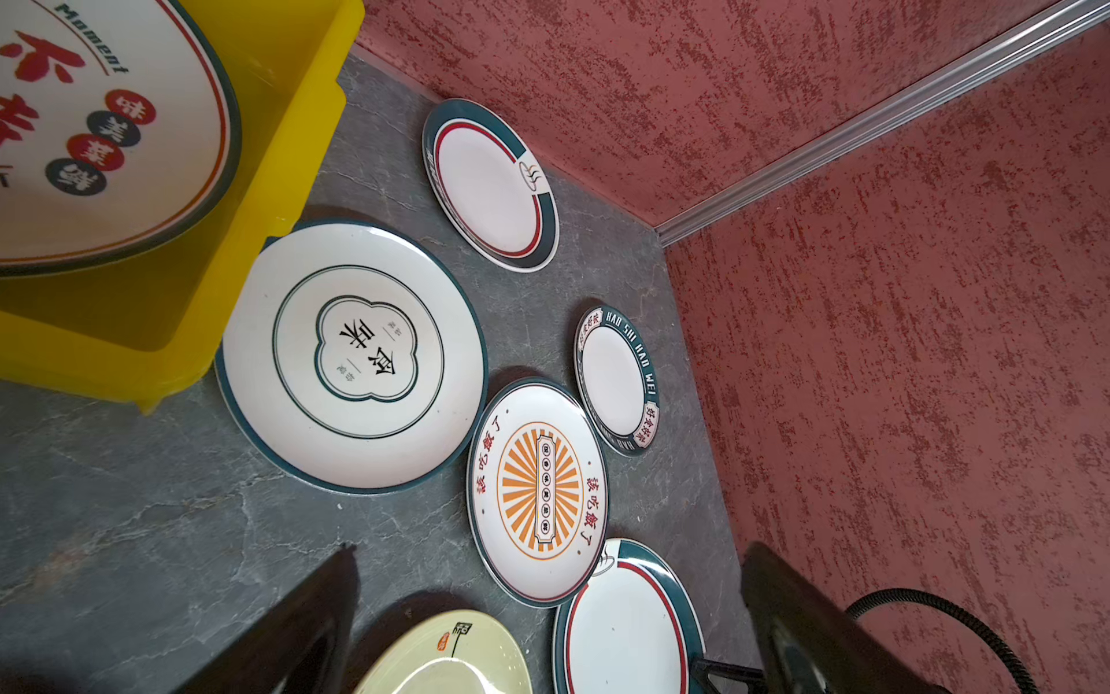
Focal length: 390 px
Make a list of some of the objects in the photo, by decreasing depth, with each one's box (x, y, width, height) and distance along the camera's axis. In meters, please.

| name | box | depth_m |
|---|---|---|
| round plate | [574, 305, 86, 151] | 0.513 |
| round plate | [423, 99, 136, 173] | 0.429 |
| round plate | [552, 538, 152, 156] | 0.397 |
| round plate | [468, 379, 141, 229] | 0.357 |
| round plate | [355, 610, 177, 84] | 0.267 |
| round plate | [216, 220, 271, 274] | 0.265 |

